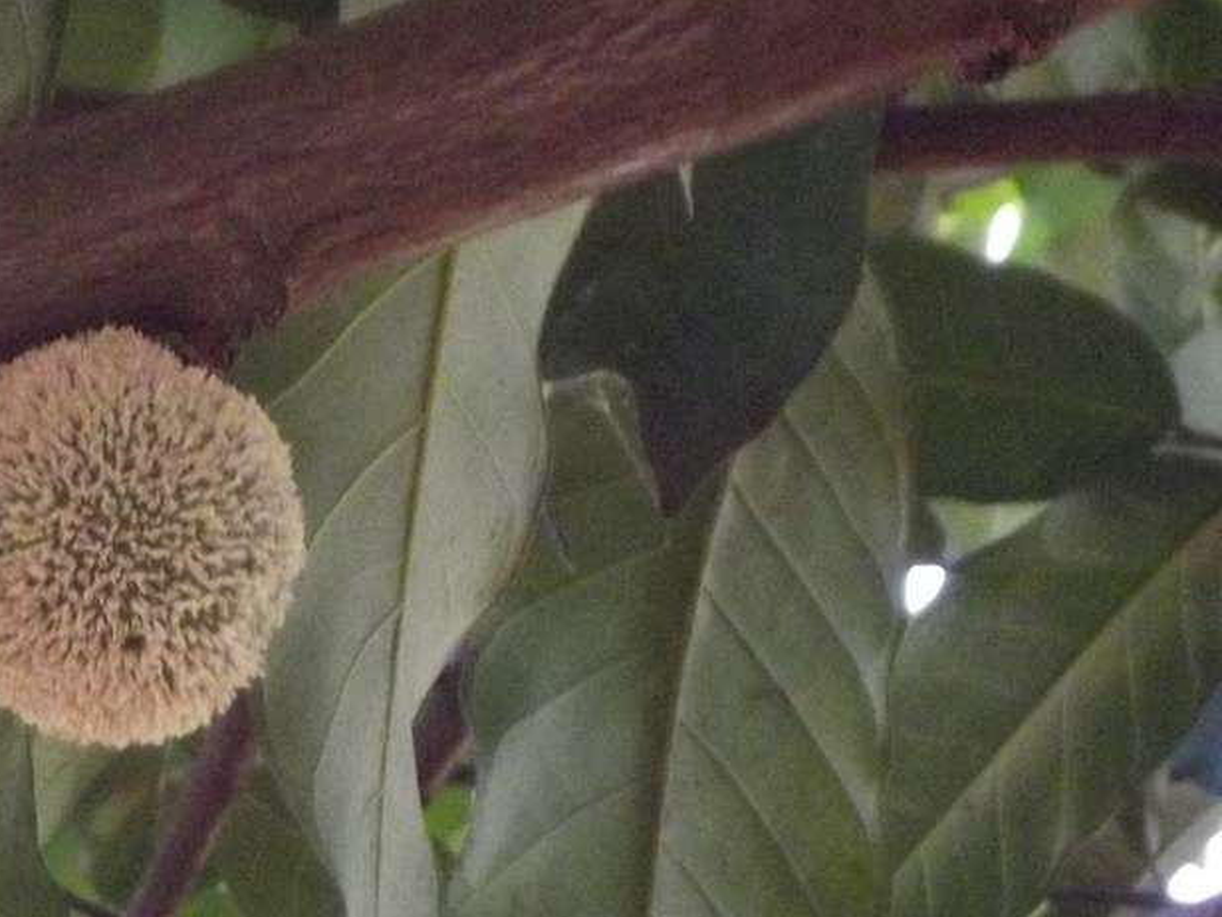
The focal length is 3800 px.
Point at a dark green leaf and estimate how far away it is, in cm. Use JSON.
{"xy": [717, 290], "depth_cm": 51.2}
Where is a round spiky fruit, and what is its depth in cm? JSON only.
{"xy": [110, 536], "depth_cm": 48.0}
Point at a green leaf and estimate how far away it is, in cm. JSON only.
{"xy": [393, 566], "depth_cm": 54.6}
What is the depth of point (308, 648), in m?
0.543
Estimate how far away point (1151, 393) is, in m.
0.645
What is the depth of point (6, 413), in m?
0.455
